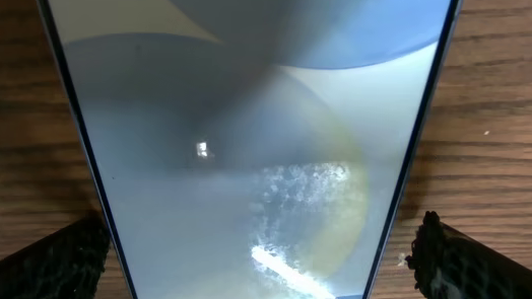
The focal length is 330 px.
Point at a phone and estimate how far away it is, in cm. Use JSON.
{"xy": [251, 49], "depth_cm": 6.6}
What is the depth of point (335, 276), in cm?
10.6
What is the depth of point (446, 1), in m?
0.07
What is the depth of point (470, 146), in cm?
8.9
